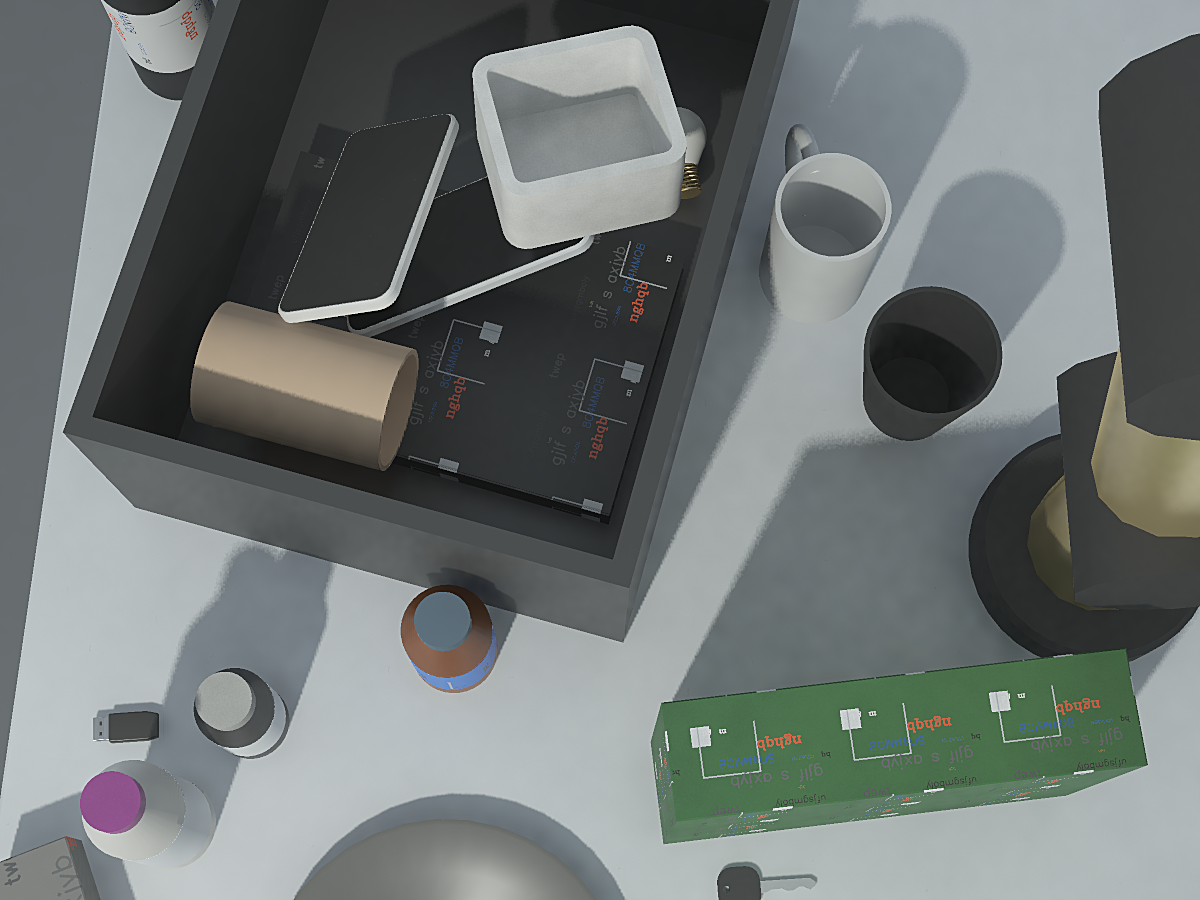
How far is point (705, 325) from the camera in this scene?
3.586 feet

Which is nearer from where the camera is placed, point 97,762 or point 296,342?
point 296,342

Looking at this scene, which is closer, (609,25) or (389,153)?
(389,153)

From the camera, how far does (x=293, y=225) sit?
120.6cm

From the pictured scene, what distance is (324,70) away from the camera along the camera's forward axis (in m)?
1.257

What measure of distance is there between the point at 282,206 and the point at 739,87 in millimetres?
294

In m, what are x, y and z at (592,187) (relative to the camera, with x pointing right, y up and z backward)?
(-0.004, 0.140, -1.070)

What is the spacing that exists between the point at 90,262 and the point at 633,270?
333 mm

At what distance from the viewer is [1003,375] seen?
3.978 ft

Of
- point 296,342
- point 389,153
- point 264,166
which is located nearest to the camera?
point 296,342

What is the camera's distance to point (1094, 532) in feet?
3.205

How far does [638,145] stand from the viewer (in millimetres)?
1139

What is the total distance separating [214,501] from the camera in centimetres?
109.4

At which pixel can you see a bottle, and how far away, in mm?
(147,815), 1014 mm

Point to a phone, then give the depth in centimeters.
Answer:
(369, 220), 111.3 centimeters

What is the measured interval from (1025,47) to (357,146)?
42.9 centimetres

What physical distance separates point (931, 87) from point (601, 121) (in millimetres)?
241

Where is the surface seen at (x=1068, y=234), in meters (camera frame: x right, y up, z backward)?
(0.289, 0.133, -1.236)

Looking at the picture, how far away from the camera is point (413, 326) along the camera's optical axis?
1190 millimetres
